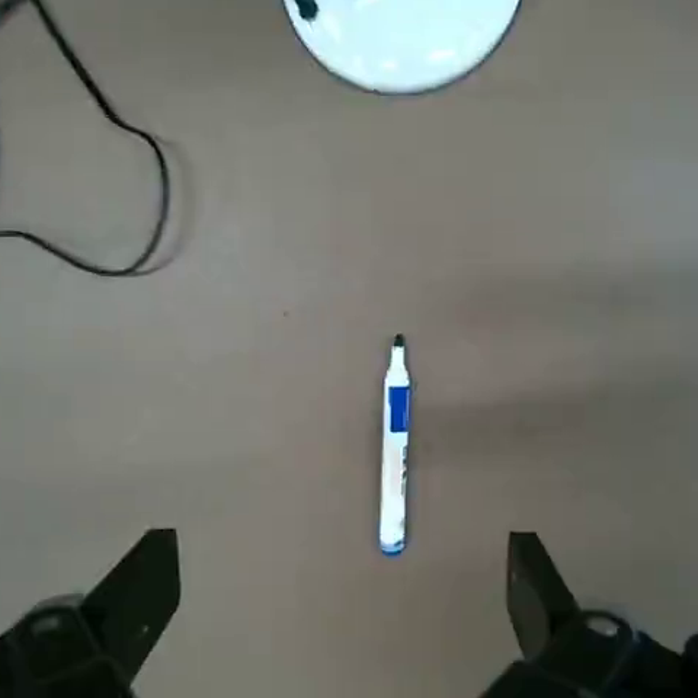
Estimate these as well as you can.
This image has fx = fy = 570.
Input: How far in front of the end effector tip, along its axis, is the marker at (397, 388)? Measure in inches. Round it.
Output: 7in
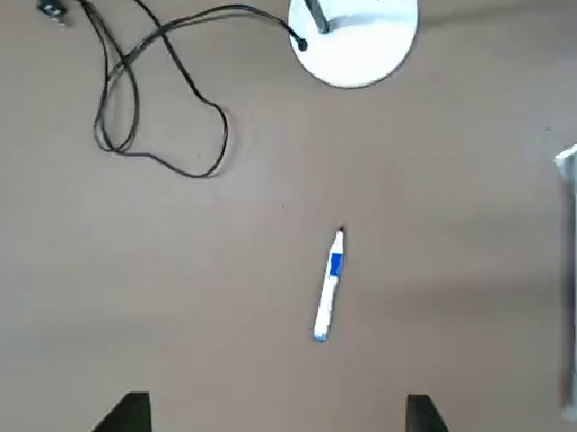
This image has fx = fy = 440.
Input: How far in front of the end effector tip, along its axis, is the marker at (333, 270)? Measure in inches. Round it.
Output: 14in
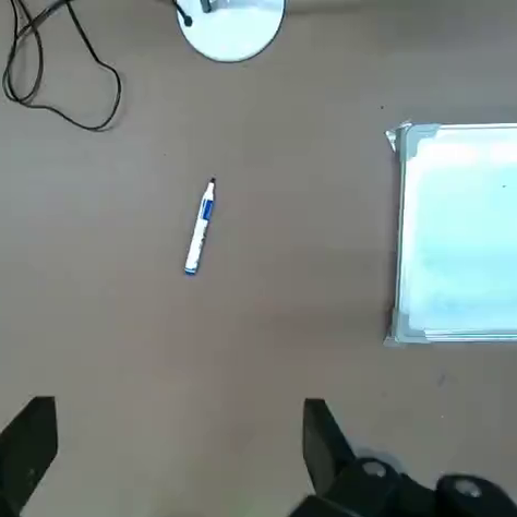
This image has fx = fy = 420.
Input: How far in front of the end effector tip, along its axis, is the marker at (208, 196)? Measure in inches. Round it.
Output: 17in
